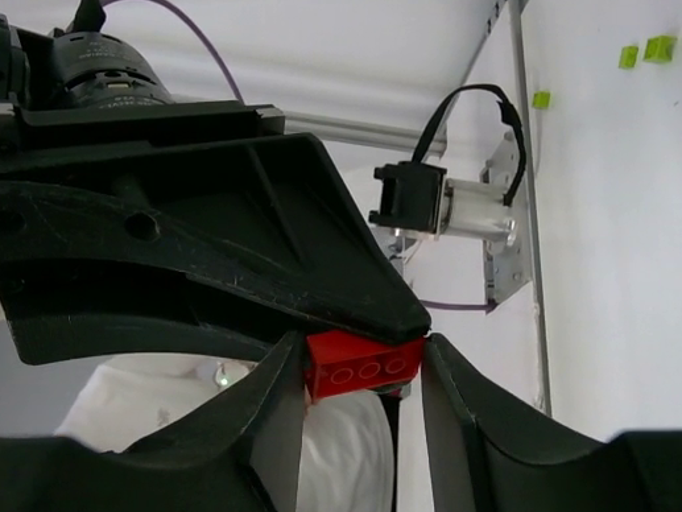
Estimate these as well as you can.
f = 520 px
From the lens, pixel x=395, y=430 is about 1.130m away.
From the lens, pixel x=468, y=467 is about 0.071m away.
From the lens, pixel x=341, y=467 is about 1.068m away.
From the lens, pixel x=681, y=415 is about 0.300m away.
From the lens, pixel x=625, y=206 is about 0.384m away.
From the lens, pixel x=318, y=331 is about 0.146m away.
